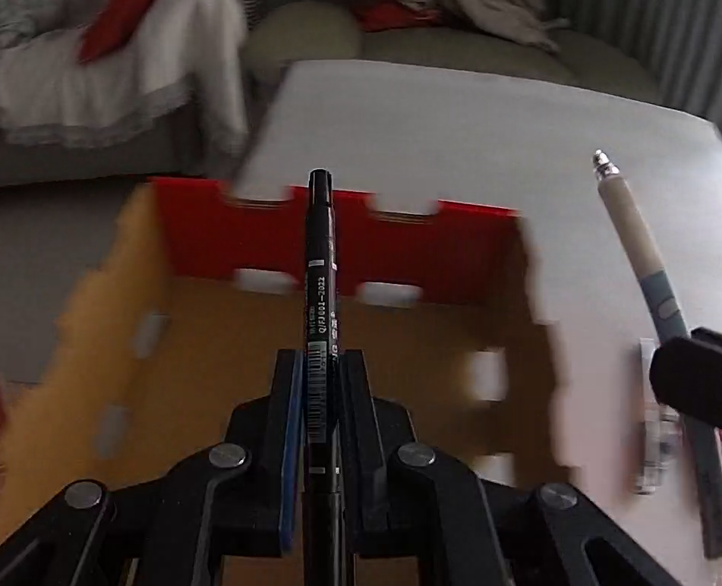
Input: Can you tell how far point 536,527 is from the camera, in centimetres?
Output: 6.8 centimetres.
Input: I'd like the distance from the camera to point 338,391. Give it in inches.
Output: 4.4 inches.
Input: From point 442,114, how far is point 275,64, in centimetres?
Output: 41.8 centimetres.
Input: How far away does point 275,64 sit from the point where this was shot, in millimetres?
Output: 787 millimetres.
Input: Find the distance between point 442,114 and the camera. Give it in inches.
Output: 21.0 inches.
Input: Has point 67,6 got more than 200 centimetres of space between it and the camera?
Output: No.
